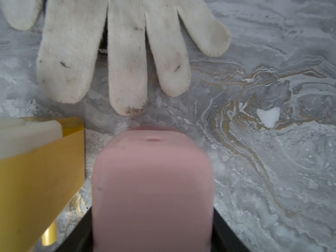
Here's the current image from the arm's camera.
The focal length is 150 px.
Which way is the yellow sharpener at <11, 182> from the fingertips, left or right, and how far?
Around 62mm left.
